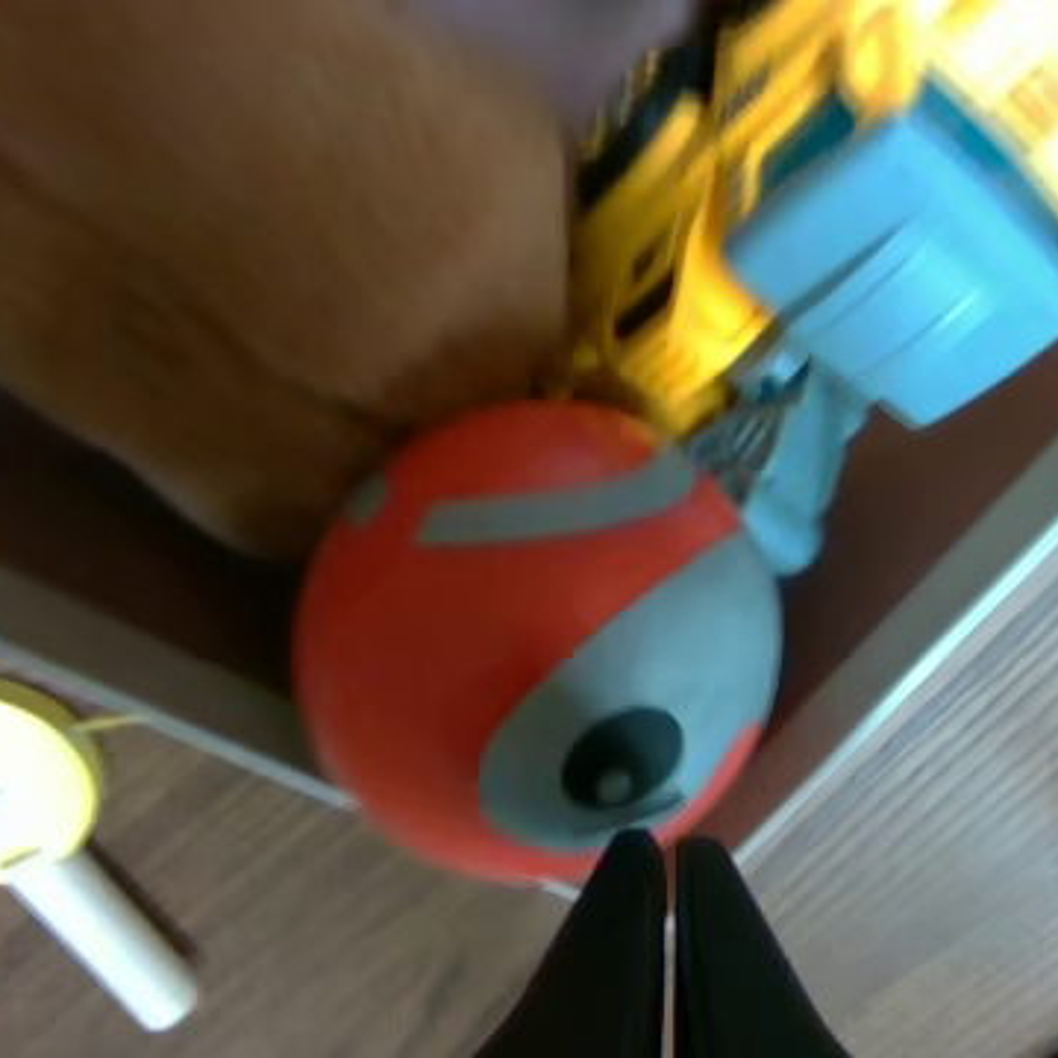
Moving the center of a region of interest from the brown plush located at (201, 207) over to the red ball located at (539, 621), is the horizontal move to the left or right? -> right
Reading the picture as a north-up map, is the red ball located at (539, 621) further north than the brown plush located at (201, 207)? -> no
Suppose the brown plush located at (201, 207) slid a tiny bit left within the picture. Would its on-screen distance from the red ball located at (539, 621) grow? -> yes
